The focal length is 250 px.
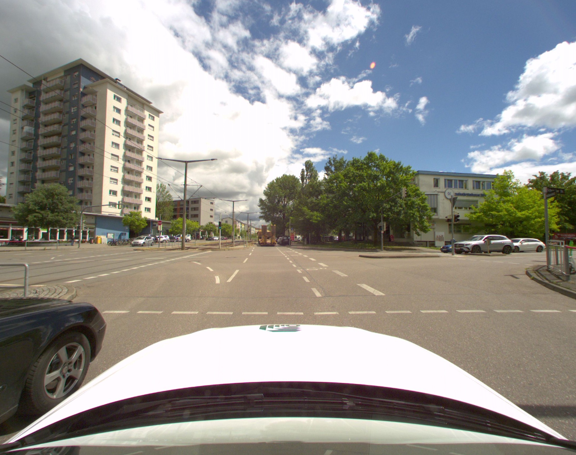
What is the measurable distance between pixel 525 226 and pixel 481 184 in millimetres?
7967

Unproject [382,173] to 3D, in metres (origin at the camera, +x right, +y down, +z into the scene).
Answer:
(11.13, -6.35, 30.52)

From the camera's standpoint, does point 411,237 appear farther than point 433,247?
Yes

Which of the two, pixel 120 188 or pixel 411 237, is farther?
pixel 120 188

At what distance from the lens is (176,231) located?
6174 cm

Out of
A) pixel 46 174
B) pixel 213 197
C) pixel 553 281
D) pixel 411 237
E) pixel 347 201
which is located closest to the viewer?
pixel 553 281

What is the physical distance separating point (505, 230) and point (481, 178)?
833 cm

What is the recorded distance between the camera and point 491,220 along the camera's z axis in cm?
3338

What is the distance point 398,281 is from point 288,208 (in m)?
69.2

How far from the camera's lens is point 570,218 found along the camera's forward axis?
38433 millimetres

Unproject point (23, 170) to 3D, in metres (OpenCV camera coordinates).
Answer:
(-66.48, -14.06, 59.68)

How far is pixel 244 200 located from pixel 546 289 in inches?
2096

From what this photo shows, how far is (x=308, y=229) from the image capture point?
47.4 meters

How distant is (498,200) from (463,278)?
130 ft

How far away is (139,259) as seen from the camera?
16180 millimetres

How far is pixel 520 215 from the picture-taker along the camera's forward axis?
30925 millimetres

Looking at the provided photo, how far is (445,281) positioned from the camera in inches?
317

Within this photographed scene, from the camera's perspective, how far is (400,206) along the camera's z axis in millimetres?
29110

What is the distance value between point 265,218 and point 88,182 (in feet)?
150

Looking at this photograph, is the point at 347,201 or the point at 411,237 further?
the point at 411,237

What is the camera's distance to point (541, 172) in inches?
1614

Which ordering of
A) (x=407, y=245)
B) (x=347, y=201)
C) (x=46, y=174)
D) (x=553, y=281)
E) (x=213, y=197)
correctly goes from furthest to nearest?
1. (x=46, y=174)
2. (x=407, y=245)
3. (x=347, y=201)
4. (x=213, y=197)
5. (x=553, y=281)

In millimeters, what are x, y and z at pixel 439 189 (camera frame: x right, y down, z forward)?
(21382, -5319, 36771)
